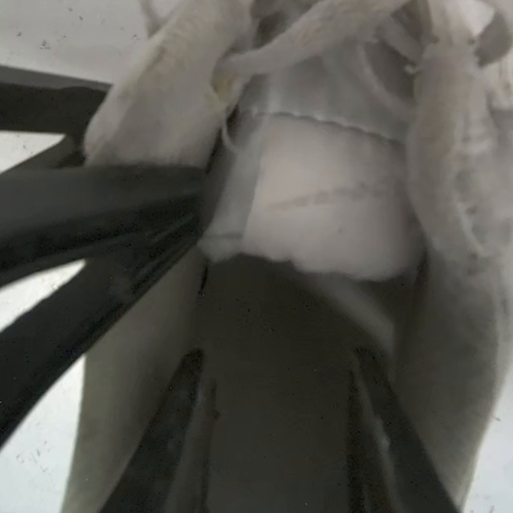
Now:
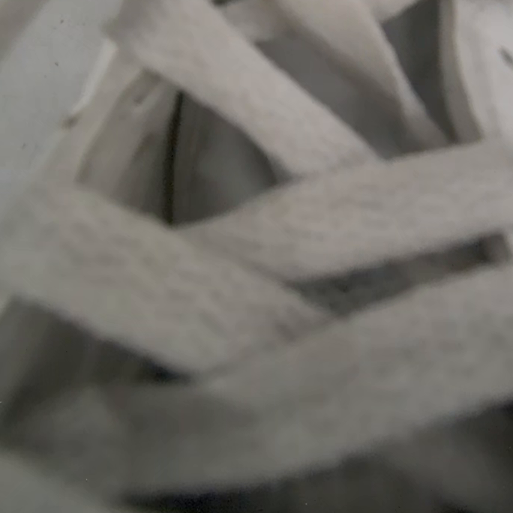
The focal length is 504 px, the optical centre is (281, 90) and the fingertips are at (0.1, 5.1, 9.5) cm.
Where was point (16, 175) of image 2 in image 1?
[100, 40]
